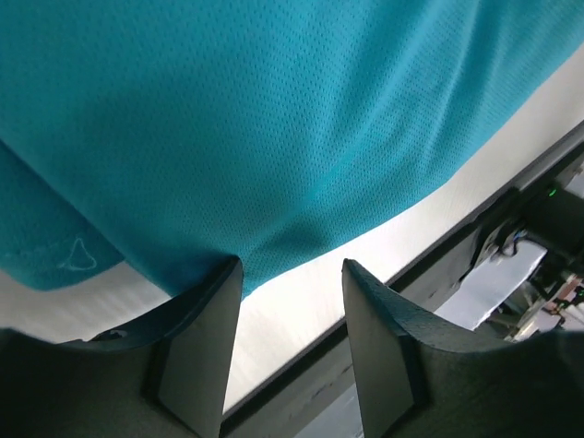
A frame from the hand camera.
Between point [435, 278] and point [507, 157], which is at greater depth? Point [435, 278].
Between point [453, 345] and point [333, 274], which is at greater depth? Point [333, 274].
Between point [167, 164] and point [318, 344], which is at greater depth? Point [318, 344].
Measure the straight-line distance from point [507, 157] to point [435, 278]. About 131 millimetres.
